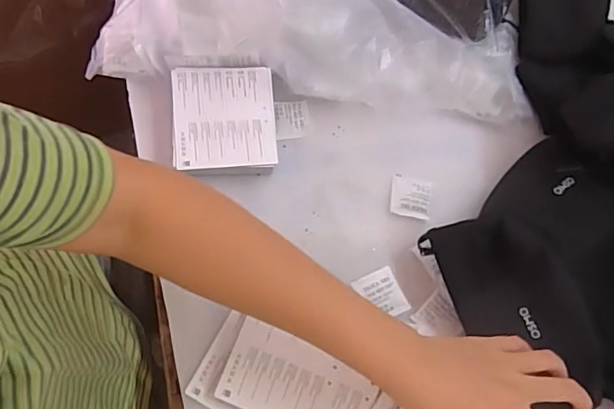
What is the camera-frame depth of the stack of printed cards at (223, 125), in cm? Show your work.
Edge pixels: (172, 120), (275, 120)
Actual span across the line of sight ≈ 9.7 cm
Apparent span = 275 − 172 = 103 px
Focal length ≈ 510 px
Distance from the camera = focal length × actual span ÷ apparent span = 510 × 9.7 ÷ 103 = 48.0 cm
